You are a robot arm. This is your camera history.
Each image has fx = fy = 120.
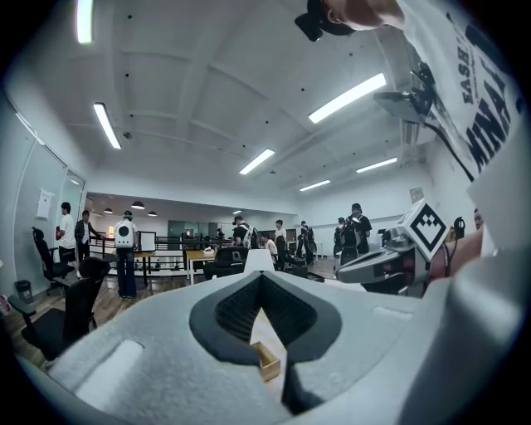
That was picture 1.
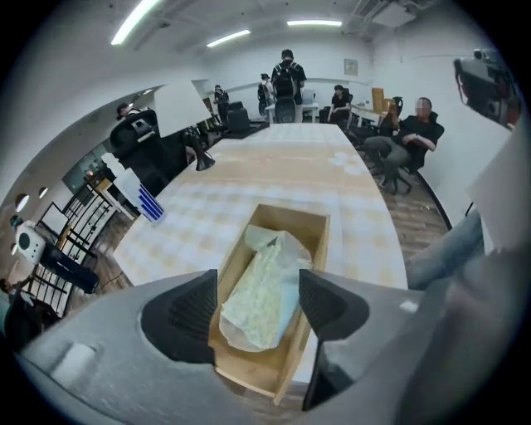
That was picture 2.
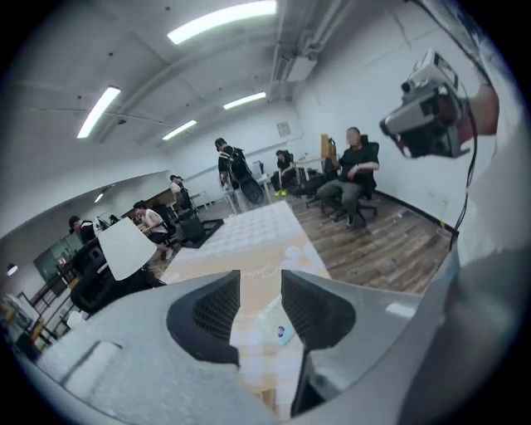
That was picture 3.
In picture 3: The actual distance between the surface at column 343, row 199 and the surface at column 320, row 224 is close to 2 ft.
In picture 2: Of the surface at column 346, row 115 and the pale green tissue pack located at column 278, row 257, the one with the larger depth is the surface at column 346, row 115.
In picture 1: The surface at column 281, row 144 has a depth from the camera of 11 ft.
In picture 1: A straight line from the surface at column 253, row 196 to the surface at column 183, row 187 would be 8 ft long.
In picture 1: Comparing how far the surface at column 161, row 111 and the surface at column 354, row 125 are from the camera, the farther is the surface at column 354, row 125.
